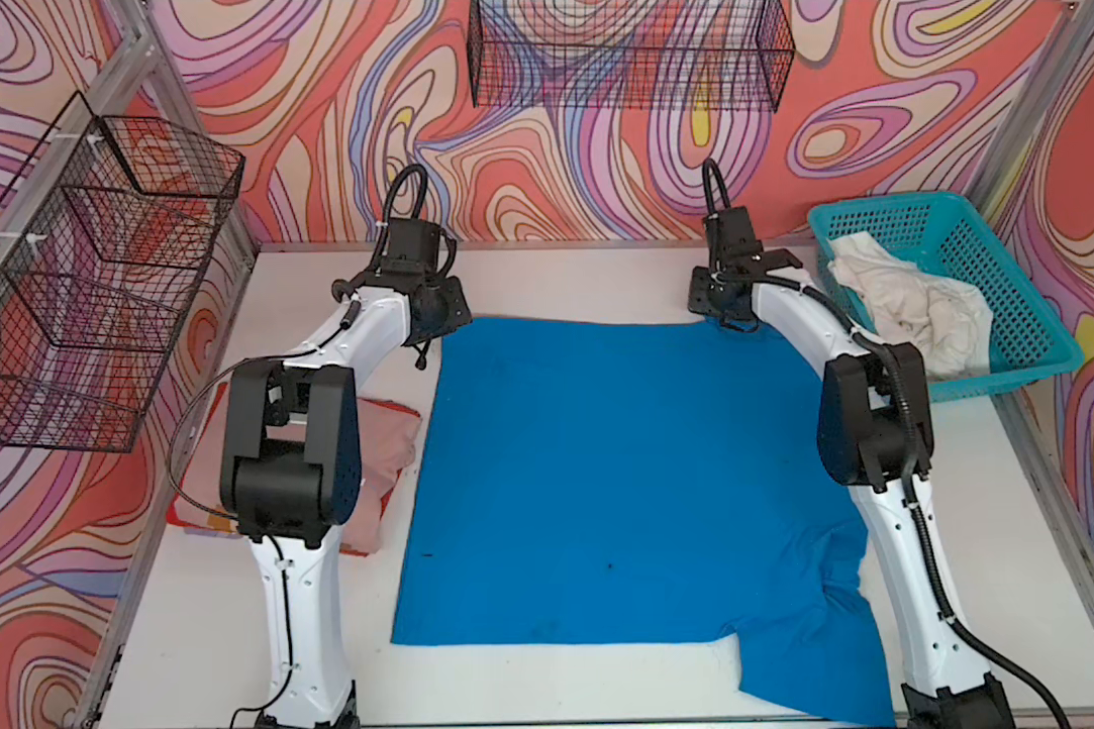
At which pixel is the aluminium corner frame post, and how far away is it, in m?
(182, 89), 1.030 m
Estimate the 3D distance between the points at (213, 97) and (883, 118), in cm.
98.4
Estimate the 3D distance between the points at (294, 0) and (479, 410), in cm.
59.3
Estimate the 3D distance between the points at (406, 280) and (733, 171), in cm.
62.4
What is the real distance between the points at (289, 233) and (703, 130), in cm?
71.1
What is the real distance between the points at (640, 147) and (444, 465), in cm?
56.4
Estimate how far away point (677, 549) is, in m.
0.895
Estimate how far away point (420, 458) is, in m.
0.983
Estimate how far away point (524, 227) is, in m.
1.266
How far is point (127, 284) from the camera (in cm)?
94.5
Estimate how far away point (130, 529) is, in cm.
94.9
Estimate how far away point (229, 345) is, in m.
1.122
